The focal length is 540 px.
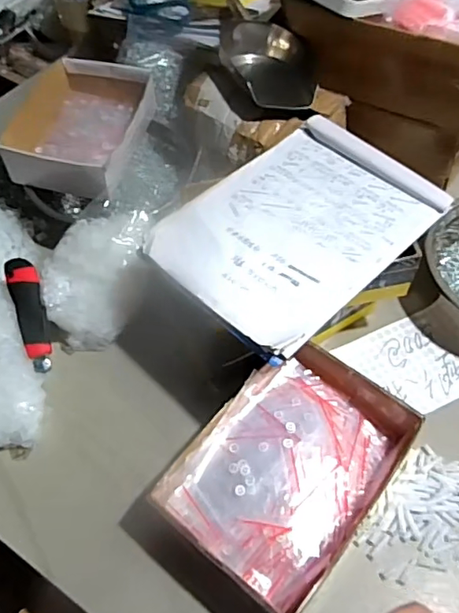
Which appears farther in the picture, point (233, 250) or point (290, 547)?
point (233, 250)

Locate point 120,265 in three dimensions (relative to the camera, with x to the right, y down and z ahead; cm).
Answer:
(-13.7, -5.1, 68.3)

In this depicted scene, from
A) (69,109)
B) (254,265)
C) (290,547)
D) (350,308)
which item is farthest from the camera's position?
(69,109)

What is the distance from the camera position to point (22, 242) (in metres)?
0.81

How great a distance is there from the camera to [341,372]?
63.5 centimetres

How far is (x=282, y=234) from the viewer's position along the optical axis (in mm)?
610

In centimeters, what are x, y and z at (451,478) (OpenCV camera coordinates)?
(24.7, 19.1, 60.5)

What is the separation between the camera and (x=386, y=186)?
64.0cm

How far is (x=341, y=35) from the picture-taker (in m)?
0.73

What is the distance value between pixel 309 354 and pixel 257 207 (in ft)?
0.60

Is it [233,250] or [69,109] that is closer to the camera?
[233,250]

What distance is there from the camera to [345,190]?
646 millimetres

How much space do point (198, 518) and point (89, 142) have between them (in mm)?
554

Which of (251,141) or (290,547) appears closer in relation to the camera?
(290,547)

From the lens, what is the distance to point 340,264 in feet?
1.91

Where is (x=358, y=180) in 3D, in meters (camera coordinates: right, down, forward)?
(0.155, -0.152, 0.653)

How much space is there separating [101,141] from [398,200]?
17.44 inches

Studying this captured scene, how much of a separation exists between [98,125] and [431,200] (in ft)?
1.60

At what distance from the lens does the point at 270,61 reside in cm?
80.3

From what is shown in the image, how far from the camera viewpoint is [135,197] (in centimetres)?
81.5

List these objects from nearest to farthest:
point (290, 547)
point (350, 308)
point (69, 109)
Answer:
point (290, 547) < point (350, 308) < point (69, 109)

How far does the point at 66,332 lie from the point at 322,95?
0.47m

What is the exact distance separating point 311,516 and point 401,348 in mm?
270
